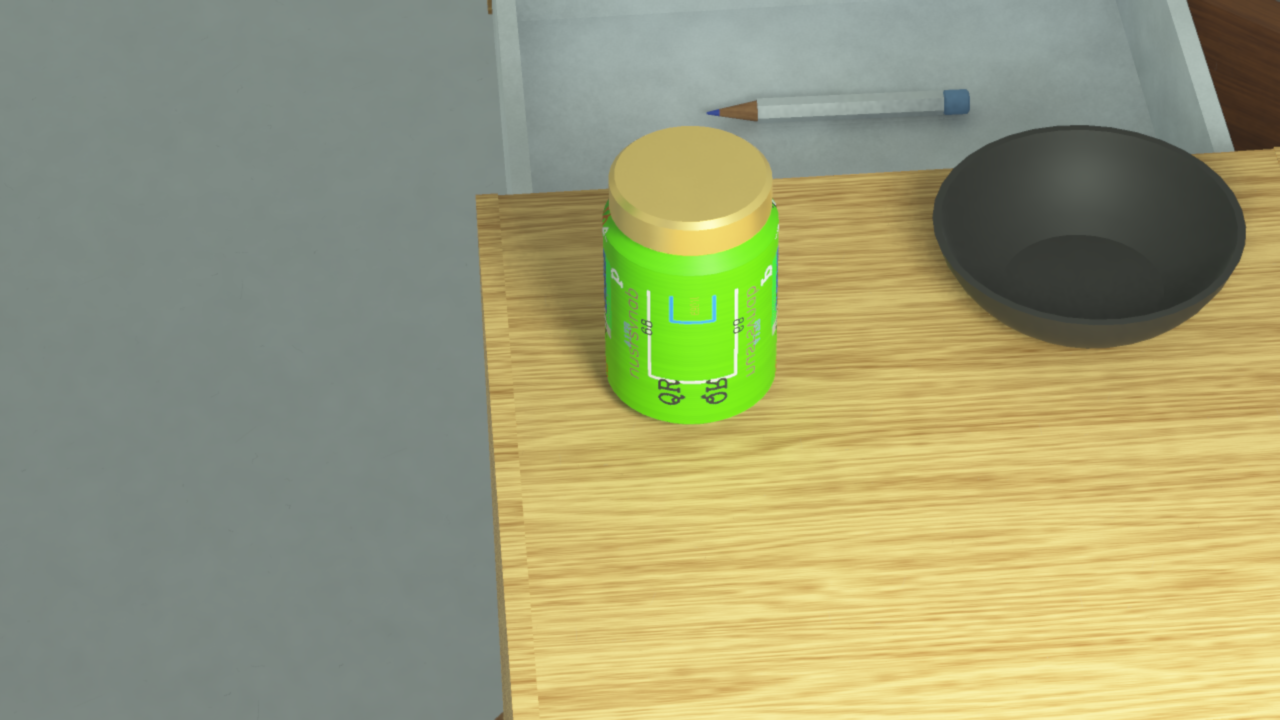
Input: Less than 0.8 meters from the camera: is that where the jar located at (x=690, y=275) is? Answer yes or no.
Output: No.
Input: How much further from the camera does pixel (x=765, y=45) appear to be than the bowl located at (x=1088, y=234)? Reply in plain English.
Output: Taking the bowl located at (x=1088, y=234) as the reference, pixel (x=765, y=45) is farther away by 0.25 meters.
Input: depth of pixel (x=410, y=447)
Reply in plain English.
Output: The distance between the lens and pixel (x=410, y=447) is 3.18 meters.
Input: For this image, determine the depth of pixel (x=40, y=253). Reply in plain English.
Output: In camera coordinates, pixel (x=40, y=253) has a depth of 3.38 meters.
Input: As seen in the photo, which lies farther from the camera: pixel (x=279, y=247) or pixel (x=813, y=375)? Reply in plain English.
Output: Between pixel (x=279, y=247) and pixel (x=813, y=375), the greater distance from the camera belongs to pixel (x=279, y=247).
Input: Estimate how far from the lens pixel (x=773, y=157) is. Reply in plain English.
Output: From where the picture was taken, pixel (x=773, y=157) is about 1.55 meters away.
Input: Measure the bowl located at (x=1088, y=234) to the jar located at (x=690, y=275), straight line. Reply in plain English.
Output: The bowl located at (x=1088, y=234) and the jar located at (x=690, y=275) sit about 0.19 meters from each other.
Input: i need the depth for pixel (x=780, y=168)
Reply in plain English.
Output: The camera is separated from pixel (x=780, y=168) by 1.54 meters.
